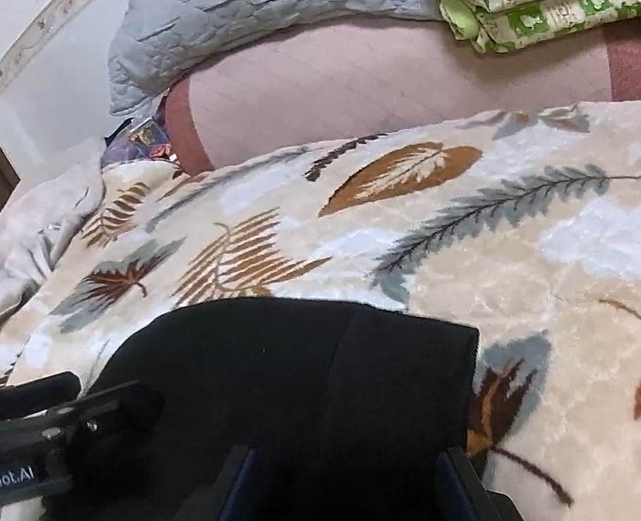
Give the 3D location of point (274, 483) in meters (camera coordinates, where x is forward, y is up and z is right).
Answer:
(0.145, -0.086, -0.019)

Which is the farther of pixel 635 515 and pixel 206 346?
pixel 206 346

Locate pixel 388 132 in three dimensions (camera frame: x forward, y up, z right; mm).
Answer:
(558, 180, 90)

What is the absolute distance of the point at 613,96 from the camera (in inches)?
16.54

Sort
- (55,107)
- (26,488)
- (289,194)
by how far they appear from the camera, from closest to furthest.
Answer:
(26,488) → (289,194) → (55,107)

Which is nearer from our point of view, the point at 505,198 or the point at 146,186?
the point at 505,198

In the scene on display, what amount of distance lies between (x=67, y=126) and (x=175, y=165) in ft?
2.279

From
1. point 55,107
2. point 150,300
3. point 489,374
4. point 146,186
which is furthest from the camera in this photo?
point 55,107

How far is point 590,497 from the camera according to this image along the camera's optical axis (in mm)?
122

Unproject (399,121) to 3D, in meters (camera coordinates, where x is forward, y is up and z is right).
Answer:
(0.546, 0.195, 0.104)

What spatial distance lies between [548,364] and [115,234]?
59.2cm

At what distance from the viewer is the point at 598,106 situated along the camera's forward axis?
0.404m

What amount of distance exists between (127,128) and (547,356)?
2.584 feet

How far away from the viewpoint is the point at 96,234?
577 millimetres

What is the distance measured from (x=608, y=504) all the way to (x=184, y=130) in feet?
2.416

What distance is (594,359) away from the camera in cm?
17.0

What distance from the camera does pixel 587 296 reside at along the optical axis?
0.658ft

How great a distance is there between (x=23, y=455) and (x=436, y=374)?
15.6cm

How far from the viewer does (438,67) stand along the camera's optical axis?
49.1cm

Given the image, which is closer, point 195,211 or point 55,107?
point 195,211

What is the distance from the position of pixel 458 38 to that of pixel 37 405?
54.2 cm

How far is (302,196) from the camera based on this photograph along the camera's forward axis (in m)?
0.427

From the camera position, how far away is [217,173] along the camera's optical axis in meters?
0.601
